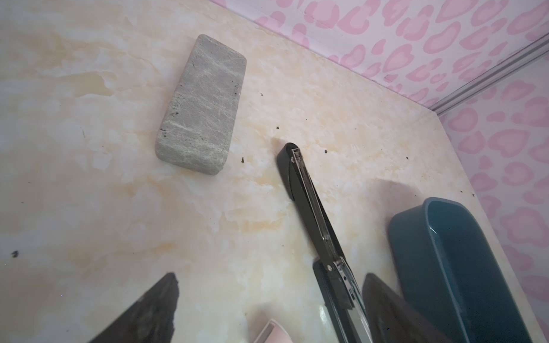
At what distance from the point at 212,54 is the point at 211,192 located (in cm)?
15.8

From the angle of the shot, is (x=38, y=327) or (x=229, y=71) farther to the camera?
(x=229, y=71)

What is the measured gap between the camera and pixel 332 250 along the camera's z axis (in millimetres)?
227

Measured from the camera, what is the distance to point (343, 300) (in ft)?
0.702

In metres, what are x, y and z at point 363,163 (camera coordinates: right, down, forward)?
(0.160, -0.014, 0.367)

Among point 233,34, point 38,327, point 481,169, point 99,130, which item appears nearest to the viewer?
point 38,327

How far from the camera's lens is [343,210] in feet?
0.974

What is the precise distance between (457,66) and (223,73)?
670 mm

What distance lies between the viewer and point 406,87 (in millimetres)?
613

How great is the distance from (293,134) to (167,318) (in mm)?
260

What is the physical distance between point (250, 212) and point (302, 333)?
0.409ft

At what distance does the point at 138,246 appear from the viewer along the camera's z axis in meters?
0.165

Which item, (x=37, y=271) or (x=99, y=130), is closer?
(x=37, y=271)

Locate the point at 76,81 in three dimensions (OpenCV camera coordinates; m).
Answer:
(-0.193, -0.083, 0.188)

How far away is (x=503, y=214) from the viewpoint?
0.563 meters

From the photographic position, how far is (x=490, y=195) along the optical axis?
58.6cm

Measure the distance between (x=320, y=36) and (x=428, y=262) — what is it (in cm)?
44.1

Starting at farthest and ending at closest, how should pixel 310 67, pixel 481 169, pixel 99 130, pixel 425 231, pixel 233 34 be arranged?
pixel 481 169 > pixel 310 67 > pixel 233 34 > pixel 425 231 > pixel 99 130

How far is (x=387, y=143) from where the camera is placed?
0.438 m

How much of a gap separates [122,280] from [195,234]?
0.200ft

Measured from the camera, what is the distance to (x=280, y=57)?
36.9 centimetres

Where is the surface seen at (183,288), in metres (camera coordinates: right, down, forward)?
(-0.078, 0.094, 0.170)

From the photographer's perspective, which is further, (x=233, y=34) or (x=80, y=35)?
(x=233, y=34)
